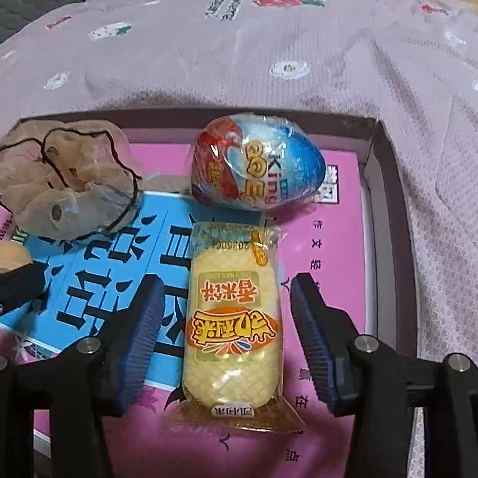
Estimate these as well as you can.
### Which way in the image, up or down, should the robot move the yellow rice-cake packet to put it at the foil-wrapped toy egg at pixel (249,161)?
up

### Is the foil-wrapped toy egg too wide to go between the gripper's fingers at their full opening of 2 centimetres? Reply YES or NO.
YES

